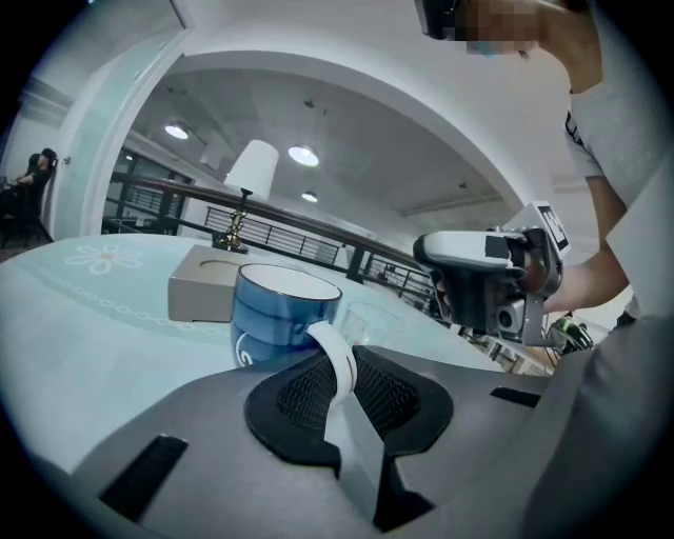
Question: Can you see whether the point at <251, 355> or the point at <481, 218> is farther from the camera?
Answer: point at <481, 218>

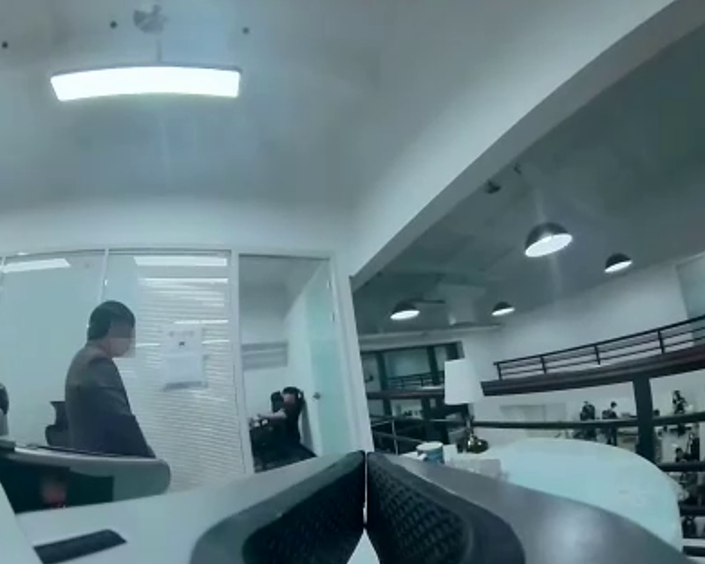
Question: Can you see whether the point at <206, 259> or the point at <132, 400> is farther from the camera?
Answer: point at <206, 259>

